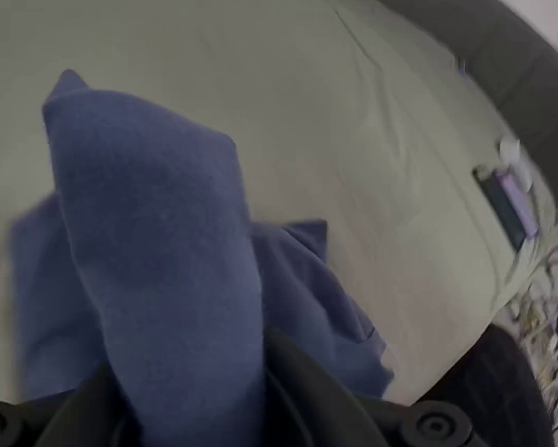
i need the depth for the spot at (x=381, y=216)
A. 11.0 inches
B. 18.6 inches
A. 11.0 inches
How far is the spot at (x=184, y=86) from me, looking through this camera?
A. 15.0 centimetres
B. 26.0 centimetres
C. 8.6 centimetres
B. 26.0 centimetres
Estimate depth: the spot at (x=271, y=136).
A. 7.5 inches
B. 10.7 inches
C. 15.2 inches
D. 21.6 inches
B. 10.7 inches
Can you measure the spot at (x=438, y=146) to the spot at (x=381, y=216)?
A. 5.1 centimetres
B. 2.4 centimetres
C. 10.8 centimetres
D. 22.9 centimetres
D. 22.9 centimetres
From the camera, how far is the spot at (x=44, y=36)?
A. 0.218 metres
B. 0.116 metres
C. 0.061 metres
A. 0.218 metres
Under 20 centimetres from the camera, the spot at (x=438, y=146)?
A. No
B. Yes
A. No
